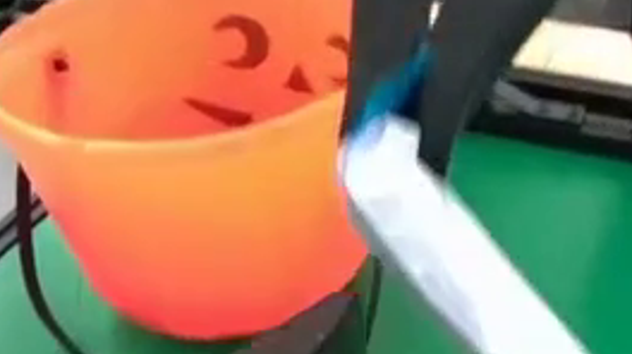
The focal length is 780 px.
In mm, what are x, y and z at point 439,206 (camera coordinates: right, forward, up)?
(14, 86, -3)

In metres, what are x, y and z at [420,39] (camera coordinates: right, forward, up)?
(0.013, 0.093, 0.016)

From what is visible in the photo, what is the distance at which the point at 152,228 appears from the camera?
13.07 inches

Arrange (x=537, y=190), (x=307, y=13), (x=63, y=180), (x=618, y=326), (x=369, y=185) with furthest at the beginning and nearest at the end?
(x=537, y=190) → (x=307, y=13) → (x=618, y=326) → (x=63, y=180) → (x=369, y=185)

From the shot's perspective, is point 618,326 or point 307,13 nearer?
point 618,326

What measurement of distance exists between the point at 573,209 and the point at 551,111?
8.4cm

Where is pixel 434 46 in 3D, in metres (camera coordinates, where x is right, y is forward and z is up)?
(0.014, 0.093, 0.016)

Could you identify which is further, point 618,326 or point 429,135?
point 618,326

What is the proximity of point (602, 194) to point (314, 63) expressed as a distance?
0.192 m

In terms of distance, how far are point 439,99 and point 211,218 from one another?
0.792ft

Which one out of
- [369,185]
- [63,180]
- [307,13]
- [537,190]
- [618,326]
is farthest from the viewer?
[537,190]

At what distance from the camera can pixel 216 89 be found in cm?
47.1

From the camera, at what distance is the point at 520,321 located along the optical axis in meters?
0.082

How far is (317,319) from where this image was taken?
97mm

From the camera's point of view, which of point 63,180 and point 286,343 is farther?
point 63,180

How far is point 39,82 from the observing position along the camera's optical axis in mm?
401

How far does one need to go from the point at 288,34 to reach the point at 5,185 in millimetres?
1789

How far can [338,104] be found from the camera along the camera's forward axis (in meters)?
0.315

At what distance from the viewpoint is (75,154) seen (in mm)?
310

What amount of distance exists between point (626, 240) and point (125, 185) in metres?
0.274

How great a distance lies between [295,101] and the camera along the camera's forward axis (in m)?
0.462

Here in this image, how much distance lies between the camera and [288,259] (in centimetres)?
35.5

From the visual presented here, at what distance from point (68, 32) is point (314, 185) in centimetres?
16.4
